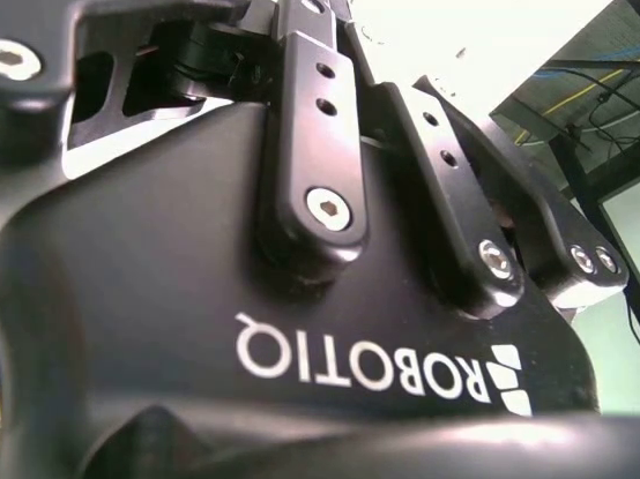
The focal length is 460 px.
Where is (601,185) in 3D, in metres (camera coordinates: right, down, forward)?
(0.806, -0.156, 1.332)

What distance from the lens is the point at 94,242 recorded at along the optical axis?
2.42 inches

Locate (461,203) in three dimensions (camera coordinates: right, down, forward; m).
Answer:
(0.029, -0.007, 0.094)

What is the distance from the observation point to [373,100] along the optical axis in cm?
12.0

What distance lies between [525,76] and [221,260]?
0.219 m

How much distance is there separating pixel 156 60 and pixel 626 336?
5.006ft

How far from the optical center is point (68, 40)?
7.3 cm

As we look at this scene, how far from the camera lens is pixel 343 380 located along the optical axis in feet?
0.217

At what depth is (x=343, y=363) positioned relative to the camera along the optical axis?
0.223ft

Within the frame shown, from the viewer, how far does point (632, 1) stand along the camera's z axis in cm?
99.0

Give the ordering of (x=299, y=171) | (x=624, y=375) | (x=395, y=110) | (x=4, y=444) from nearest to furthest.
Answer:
(x=4, y=444), (x=299, y=171), (x=395, y=110), (x=624, y=375)

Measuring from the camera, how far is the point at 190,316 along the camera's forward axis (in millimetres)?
61

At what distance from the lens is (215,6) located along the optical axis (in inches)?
4.17

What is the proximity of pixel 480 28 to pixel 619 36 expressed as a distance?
3.705 feet

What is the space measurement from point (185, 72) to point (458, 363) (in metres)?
0.099

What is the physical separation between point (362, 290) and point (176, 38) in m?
0.082

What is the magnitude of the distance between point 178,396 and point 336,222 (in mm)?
35

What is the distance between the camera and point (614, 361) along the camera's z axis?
1.337m

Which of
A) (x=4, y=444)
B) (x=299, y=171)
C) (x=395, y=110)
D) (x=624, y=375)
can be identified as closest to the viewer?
(x=4, y=444)

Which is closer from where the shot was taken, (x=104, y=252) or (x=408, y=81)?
(x=104, y=252)

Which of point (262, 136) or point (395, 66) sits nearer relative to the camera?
point (262, 136)

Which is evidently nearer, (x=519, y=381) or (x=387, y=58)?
(x=519, y=381)

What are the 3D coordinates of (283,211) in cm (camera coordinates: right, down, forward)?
(-0.6, -0.4, 7.1)
